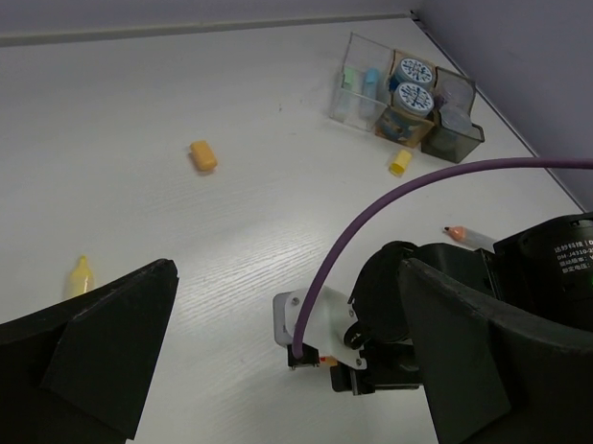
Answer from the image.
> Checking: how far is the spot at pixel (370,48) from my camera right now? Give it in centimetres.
~63 cm
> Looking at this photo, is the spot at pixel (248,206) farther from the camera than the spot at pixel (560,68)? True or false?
False
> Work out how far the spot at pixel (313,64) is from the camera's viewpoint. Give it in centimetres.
~66 cm
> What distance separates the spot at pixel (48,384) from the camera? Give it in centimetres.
~8 cm
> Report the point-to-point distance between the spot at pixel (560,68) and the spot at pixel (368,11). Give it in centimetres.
~40 cm
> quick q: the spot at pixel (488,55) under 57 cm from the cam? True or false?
False
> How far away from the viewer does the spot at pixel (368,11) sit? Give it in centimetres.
~82 cm
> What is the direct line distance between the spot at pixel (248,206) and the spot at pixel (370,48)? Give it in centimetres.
~37 cm
